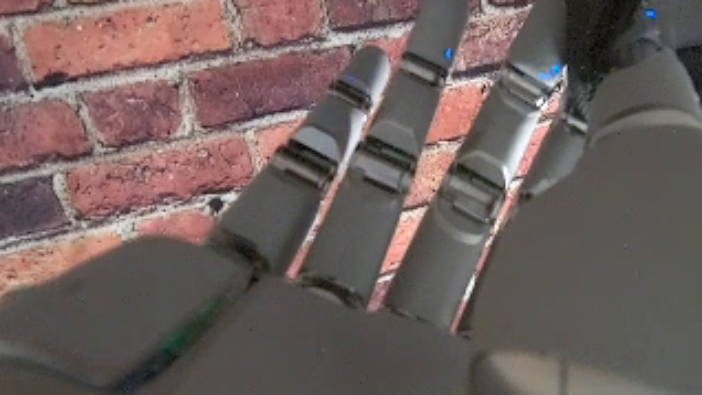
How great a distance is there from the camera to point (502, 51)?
23.19 inches

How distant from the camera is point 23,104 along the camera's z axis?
579 millimetres

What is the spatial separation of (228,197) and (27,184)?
0.195 m

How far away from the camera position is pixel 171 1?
0.570 metres

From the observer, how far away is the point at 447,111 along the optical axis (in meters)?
0.598

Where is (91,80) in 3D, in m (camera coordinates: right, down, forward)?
(-0.262, -0.114, 0.580)

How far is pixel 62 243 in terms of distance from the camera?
61.2cm

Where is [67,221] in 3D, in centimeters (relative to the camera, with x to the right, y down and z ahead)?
(-29.8, 2.4, 60.8)

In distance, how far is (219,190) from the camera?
0.612 meters

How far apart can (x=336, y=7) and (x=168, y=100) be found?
20.7cm

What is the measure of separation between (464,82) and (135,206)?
401 mm

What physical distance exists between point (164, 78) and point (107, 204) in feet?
0.473

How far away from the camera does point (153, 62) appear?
58.0cm

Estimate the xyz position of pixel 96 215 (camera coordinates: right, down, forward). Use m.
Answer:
(-0.271, 0.018, 0.609)

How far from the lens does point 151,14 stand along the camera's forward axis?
1.872ft

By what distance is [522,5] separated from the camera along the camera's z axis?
582 millimetres

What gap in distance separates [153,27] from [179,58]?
3.7 centimetres
